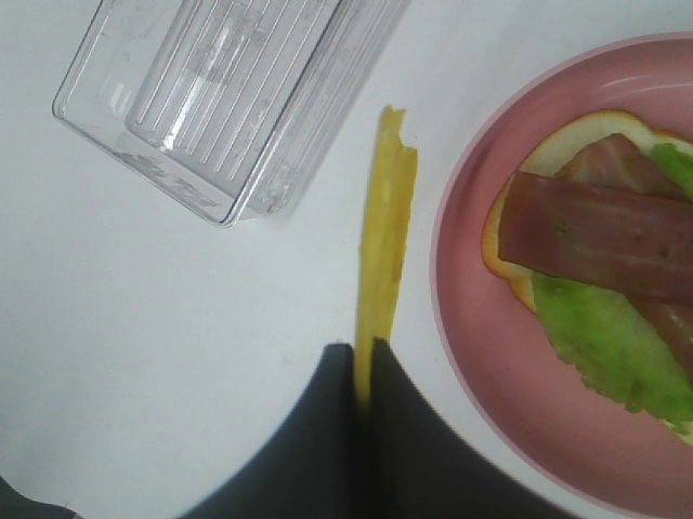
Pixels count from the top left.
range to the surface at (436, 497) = 6.4 cm.
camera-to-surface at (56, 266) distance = 36.4 cm.
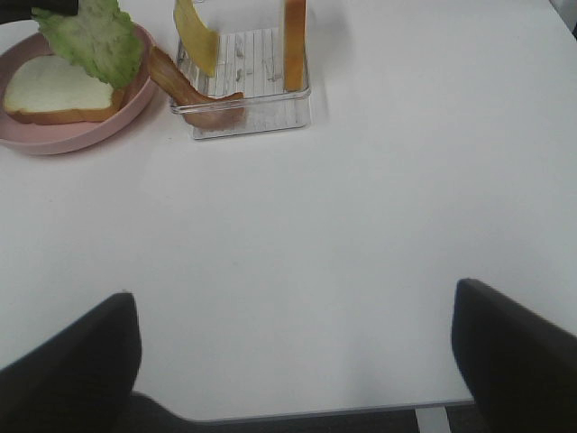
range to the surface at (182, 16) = 47.6 cm.
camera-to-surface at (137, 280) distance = 37.2 cm.
